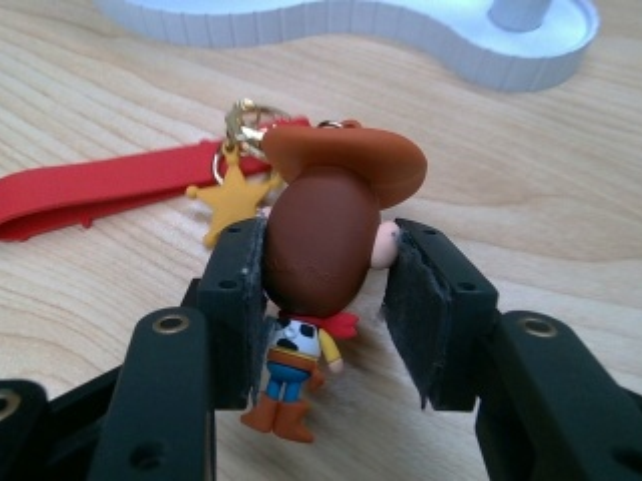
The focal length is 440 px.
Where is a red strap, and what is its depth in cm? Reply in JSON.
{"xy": [43, 199], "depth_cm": 13.1}
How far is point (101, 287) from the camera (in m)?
0.129
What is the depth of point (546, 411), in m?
0.053
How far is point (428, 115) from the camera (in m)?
0.160
